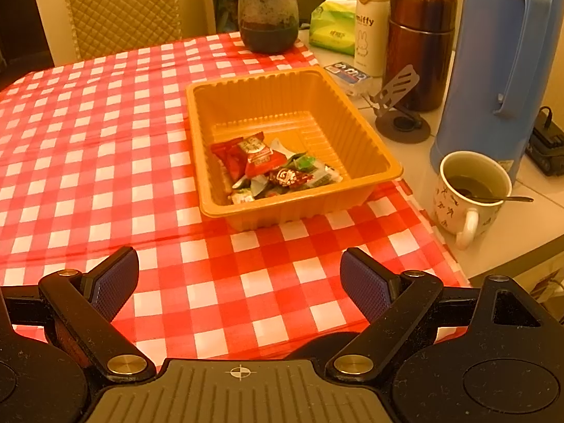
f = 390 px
**What's the z-distance of the orange plastic tray from the camera?
[A] 9.1 in
[B] 19.0 in**
B

**Looking at the orange plastic tray, how wide is it?
[A] 17.2 in
[B] 4.2 in
[C] 34.6 in
[D] 8.5 in**
D

**Who's closer to the camera, the brown flask or the dark jar?
[A] the brown flask
[B] the dark jar**
A

**Of the white bottle and the blue thermos, which is a longer way from the camera?
[A] the blue thermos
[B] the white bottle**
B

